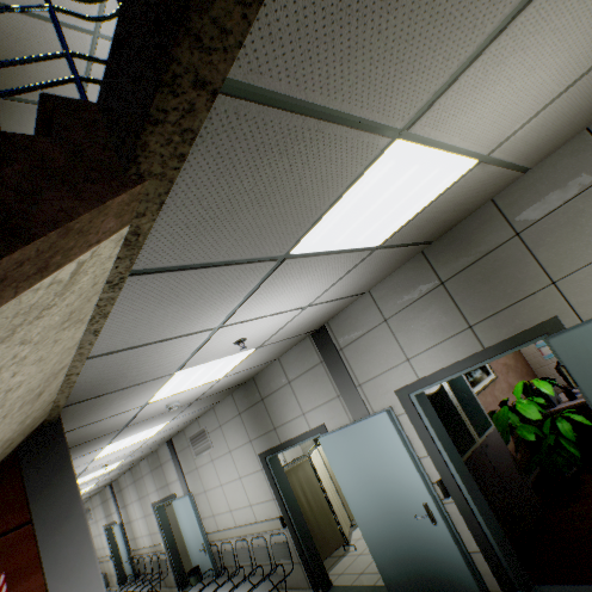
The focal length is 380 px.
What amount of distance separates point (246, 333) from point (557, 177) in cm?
292

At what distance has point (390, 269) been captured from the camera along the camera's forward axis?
3.90m

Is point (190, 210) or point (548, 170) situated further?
point (548, 170)

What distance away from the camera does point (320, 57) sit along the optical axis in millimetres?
1111

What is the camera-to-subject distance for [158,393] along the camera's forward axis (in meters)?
4.21

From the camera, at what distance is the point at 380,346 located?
4399 millimetres

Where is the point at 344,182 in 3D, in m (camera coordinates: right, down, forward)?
(0.24, -0.56, 1.85)

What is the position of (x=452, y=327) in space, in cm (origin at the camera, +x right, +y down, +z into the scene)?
(155, 30, 372)

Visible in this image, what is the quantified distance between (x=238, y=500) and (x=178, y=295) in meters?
6.36

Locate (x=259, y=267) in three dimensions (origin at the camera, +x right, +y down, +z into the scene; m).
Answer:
(-0.22, -0.18, 2.35)

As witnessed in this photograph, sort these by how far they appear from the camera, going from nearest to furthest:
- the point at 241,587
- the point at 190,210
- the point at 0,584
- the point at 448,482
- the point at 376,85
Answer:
the point at 376,85
the point at 190,210
the point at 0,584
the point at 448,482
the point at 241,587

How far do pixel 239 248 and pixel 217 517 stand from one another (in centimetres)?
771

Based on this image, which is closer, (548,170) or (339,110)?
(339,110)

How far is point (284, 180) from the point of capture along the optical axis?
5.29ft

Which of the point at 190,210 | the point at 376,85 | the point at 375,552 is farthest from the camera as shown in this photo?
the point at 375,552

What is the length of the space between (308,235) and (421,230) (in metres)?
1.38

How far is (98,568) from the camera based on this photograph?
9.02 feet

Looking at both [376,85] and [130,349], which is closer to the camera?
[376,85]

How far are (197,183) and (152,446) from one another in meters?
8.80

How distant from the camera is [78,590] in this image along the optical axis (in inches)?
104

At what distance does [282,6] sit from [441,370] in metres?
3.62

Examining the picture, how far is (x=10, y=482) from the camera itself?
2.74 metres

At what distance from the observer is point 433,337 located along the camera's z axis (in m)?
3.89
